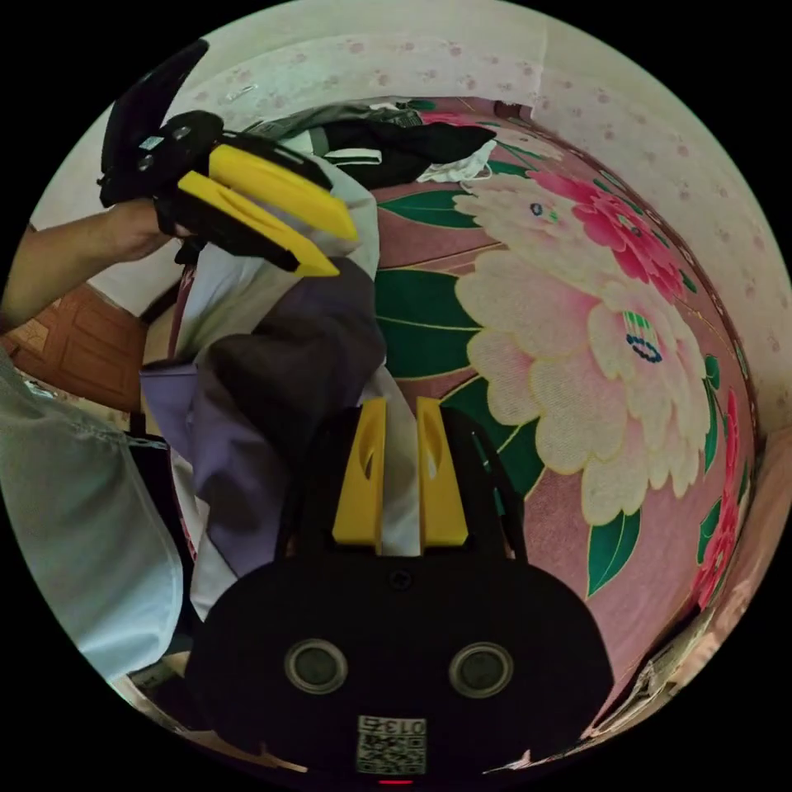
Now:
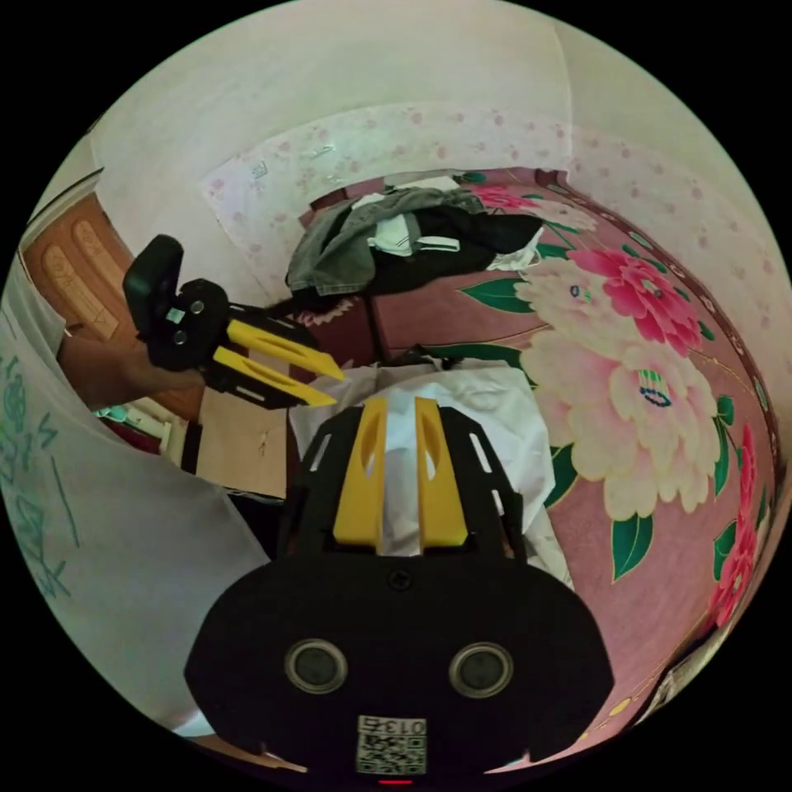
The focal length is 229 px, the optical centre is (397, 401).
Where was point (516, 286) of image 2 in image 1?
[456, 199]
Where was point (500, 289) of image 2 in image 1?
[433, 202]
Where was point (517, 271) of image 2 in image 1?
[459, 182]
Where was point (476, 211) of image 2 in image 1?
[410, 125]
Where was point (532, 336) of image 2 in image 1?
[476, 257]
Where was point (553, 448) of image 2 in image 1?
[509, 426]
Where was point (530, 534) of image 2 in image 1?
hidden
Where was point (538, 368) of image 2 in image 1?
[483, 301]
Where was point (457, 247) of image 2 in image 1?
[379, 159]
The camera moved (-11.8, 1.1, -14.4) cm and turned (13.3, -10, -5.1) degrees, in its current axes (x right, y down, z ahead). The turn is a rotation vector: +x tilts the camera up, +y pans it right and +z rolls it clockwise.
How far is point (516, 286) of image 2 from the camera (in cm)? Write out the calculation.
Same point in image 1: (456, 199)
Lens distortion: too large to triangulate
Depth: about 57.8 cm
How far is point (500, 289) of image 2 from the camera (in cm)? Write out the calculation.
Same point in image 1: (433, 202)
Lens distortion: too large to triangulate
Depth: about 57.6 cm
